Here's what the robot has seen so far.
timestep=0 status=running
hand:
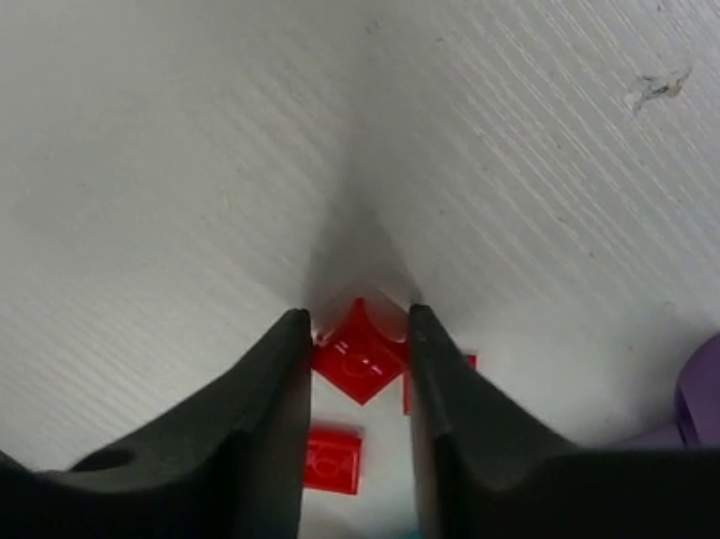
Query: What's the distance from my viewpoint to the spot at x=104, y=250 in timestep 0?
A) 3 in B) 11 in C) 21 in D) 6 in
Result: D
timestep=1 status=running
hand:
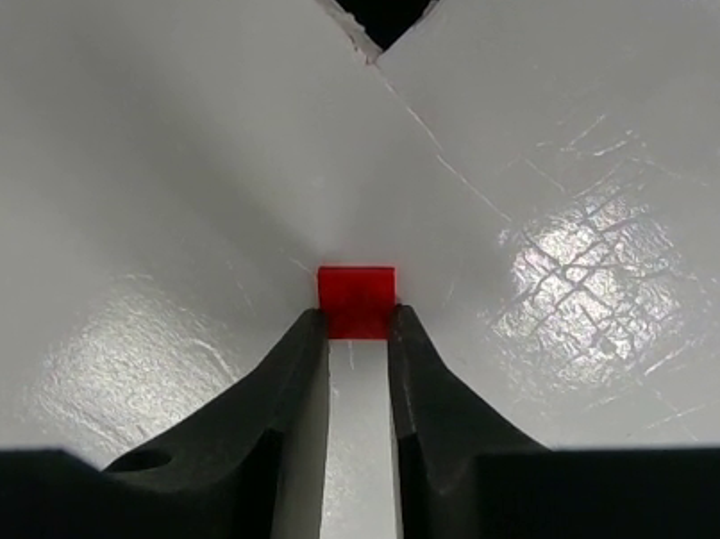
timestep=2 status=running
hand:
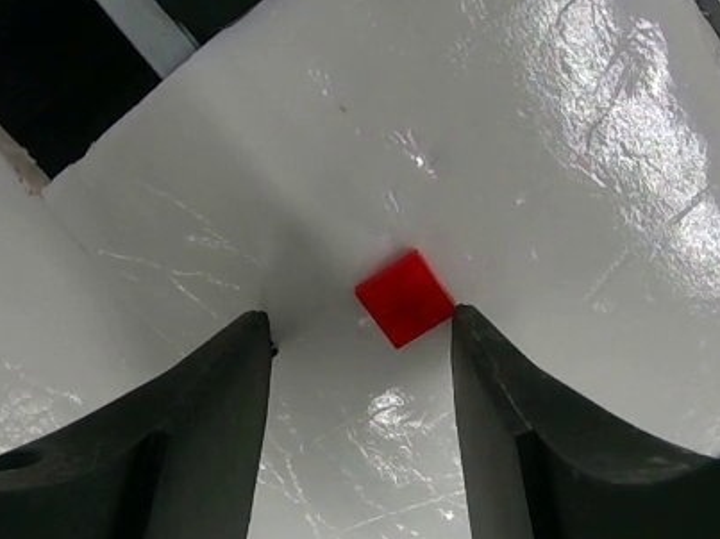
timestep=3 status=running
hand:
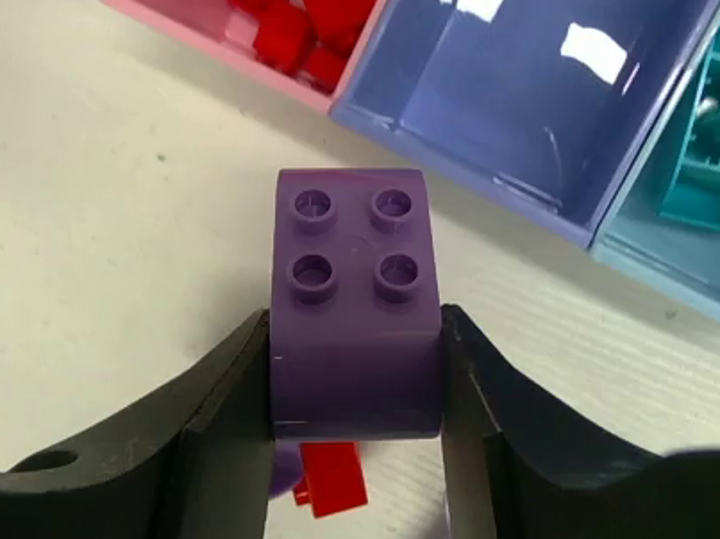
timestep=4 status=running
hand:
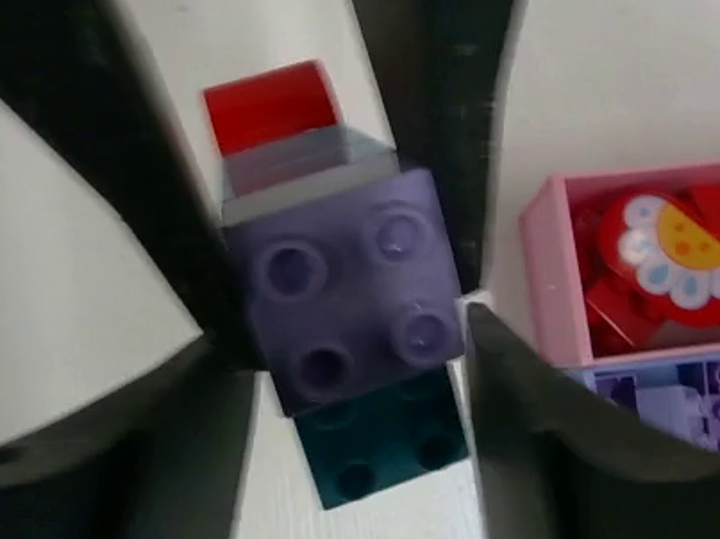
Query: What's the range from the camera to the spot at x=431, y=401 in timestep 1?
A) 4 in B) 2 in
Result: A
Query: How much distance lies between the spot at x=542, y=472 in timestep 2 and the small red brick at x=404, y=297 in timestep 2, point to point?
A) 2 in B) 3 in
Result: B
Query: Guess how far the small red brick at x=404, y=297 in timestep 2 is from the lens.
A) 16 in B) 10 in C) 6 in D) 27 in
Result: C
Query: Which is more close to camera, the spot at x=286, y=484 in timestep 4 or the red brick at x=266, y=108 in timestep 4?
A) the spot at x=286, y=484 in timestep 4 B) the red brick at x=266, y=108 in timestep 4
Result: B
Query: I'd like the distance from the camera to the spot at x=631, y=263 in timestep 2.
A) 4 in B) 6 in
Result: B
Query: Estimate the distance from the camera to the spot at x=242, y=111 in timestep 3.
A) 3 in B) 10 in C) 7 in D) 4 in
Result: B
